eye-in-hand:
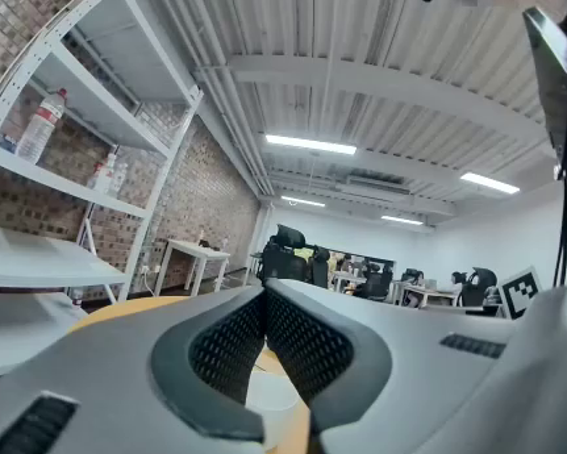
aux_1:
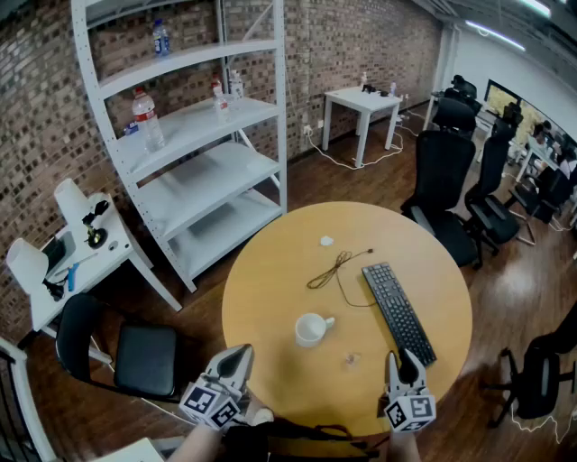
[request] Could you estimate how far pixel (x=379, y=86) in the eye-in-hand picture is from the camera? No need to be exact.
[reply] 1.5 m
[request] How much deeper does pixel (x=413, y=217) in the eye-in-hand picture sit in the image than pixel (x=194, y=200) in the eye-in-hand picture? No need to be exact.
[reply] 2.2 m
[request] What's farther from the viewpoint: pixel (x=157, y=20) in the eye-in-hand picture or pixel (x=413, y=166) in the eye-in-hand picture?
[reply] Pixel (x=413, y=166) in the eye-in-hand picture
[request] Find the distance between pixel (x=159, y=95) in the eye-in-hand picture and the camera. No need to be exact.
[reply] 1.0 m
